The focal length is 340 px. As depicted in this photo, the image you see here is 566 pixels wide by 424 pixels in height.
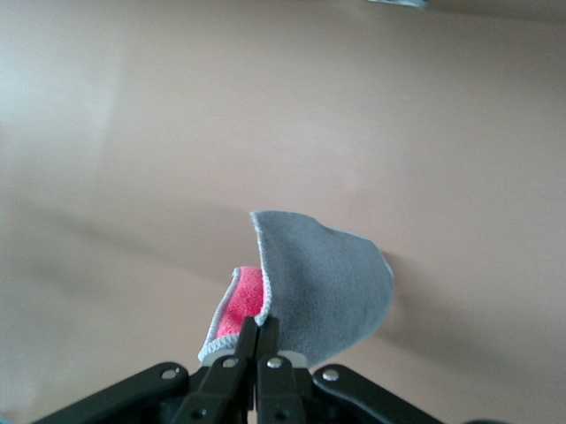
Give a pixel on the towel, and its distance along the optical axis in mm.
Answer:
(322, 278), 199 mm

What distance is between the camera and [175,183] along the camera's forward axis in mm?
566

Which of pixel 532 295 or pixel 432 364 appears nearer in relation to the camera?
pixel 532 295

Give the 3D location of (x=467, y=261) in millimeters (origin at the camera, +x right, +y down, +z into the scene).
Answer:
(235, 62, 439)

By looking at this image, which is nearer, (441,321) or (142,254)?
(441,321)

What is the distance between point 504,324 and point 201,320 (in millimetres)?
433

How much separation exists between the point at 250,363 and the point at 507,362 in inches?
17.39

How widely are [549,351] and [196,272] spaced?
0.493 metres

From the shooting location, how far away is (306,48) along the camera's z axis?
49.8 cm

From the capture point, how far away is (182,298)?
56.4 centimetres

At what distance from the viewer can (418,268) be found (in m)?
0.457

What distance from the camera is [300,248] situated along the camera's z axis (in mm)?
204

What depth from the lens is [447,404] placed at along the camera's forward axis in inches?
17.64

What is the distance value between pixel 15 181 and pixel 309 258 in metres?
0.732

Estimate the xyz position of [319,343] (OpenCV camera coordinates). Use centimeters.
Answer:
(1.9, 7.1, 18.6)

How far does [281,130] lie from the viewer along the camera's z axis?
51.1 cm

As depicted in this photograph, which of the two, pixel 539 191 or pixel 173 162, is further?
pixel 173 162

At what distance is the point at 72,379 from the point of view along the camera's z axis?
2.092 ft
